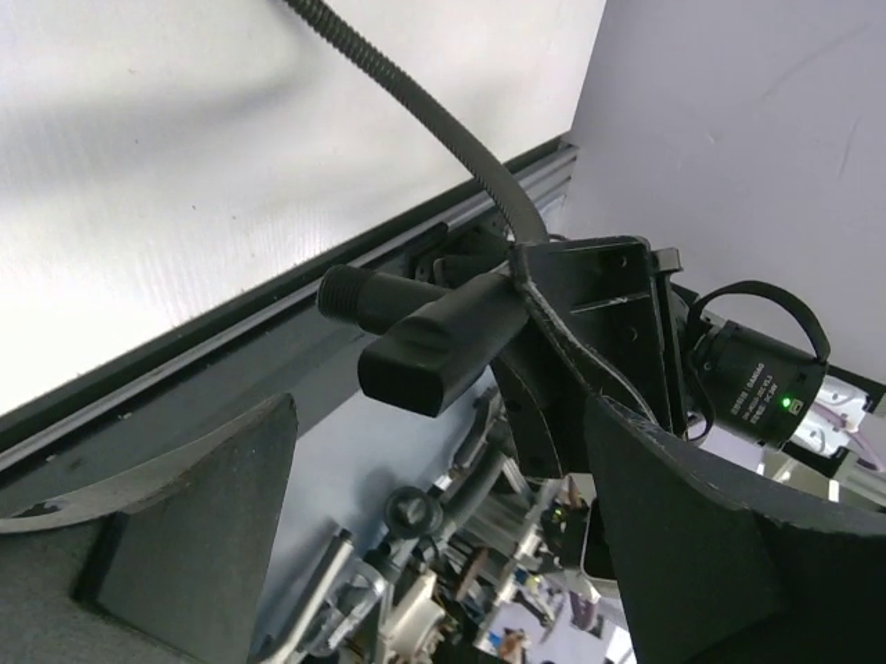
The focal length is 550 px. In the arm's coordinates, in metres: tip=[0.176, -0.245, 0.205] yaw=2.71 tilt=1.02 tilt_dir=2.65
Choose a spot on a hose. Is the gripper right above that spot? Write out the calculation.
Hose: at (521, 215)
Where the gripper would land: (30, 179)
Gap right in the image: about 0.077 m
Gap up in the image: about 0.003 m
Image right, in the arm's axes = (cos(yaw), sin(yaw)) = (cos(2.71), sin(2.71)) = (-0.908, 0.418)
Image up, in the arm's axes = (-sin(yaw), cos(yaw)) = (-0.418, -0.908)
Move = gap right * image right + gap up * image up = 0.077 * (-0.908, 0.418) + 0.003 * (-0.418, -0.908) = (-0.071, 0.029) m
Goal = tip + move = (0.176, -0.245) + (-0.071, 0.029) = (0.105, -0.216) m
Distance to move = sqrt((-0.071)^2 + 0.029^2) = 0.077 m
Lined up (within 0.02 m)? 0.077 >= 0.02, so no
